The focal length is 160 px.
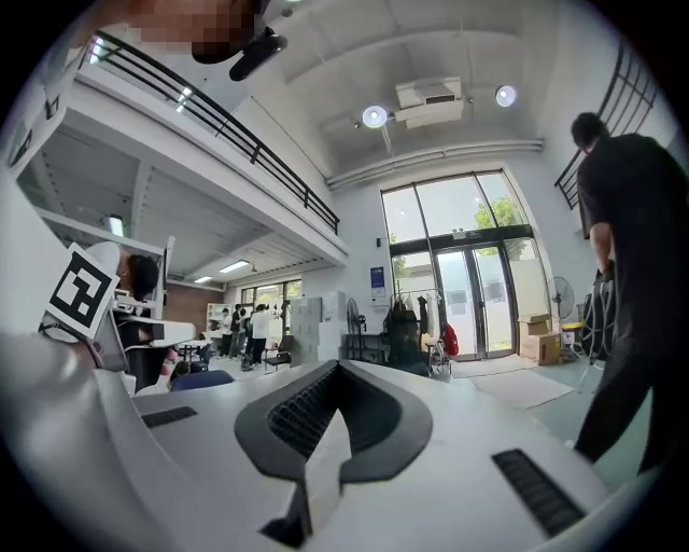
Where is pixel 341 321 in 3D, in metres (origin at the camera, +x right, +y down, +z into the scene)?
(0.043, 0.865, 3.335)

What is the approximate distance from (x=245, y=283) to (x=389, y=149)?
19.473ft

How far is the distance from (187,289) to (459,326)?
762.1 cm

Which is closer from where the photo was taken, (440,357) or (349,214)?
(440,357)

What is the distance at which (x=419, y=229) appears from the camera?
3.526 meters

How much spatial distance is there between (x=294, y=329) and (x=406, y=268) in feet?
9.622

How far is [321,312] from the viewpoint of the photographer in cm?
350.6

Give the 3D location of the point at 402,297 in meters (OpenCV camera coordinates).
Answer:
(1.268, 0.337, 3.173)

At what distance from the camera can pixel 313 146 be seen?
10.896ft

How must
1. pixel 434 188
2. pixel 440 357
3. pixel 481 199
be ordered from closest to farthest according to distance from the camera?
pixel 440 357 → pixel 481 199 → pixel 434 188

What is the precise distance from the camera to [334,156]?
4086mm

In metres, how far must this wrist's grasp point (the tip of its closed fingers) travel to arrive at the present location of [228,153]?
2.133

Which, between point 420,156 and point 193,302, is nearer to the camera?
point 420,156

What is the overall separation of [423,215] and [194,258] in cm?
585.4

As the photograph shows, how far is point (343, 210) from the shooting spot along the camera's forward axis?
4.244 metres

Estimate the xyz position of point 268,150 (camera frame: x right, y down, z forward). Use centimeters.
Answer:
(-112.7, -206.3, 205.2)

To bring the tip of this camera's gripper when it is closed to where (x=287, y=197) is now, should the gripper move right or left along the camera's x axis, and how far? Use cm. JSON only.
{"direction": "left", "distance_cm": 73.2}

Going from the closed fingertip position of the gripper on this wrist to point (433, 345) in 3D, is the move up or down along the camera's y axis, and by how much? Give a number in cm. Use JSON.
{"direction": "down", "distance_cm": 72.1}

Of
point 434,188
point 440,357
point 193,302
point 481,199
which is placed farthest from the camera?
point 193,302

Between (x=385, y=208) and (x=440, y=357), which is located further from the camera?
(x=385, y=208)

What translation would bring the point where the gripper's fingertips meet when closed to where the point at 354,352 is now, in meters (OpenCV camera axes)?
(0.316, 1.421, 3.078)

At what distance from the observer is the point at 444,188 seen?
11.209ft

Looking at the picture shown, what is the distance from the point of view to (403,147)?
11.295 ft

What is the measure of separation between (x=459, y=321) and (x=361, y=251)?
2649 mm

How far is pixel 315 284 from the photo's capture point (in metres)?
4.163

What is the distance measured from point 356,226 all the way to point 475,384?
3914 millimetres

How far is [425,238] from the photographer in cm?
341.5
